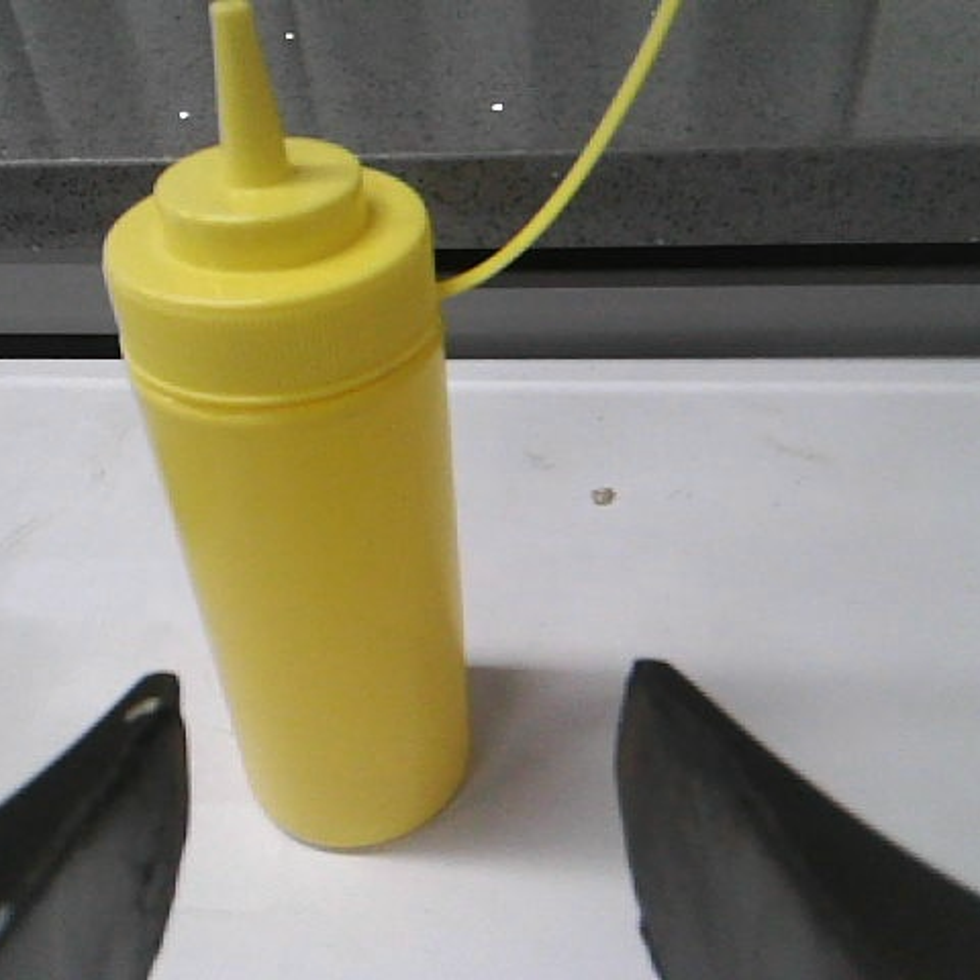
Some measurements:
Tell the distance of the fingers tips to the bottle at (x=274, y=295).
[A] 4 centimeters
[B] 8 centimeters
B
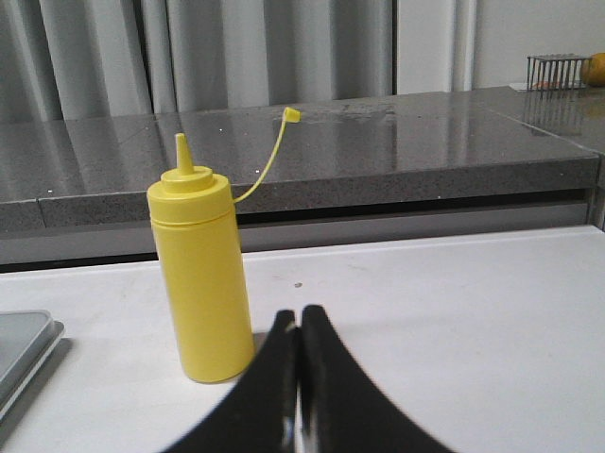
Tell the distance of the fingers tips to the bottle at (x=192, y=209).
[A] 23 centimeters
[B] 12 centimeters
A
